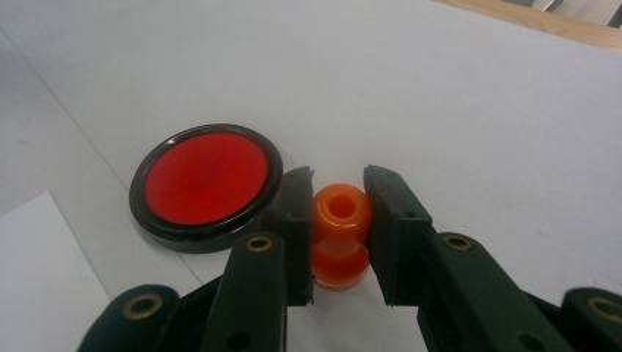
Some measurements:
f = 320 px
The distance from the camera to the small orange spool-shaped stamp at (339,220) is 8.9 cm.
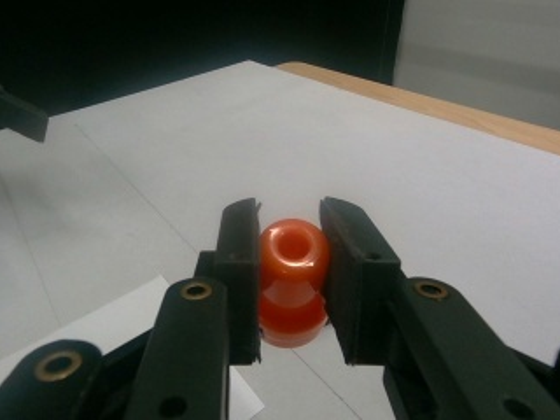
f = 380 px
The distance from the camera to the orange-red stamp at (289,251) is 9.4 cm.
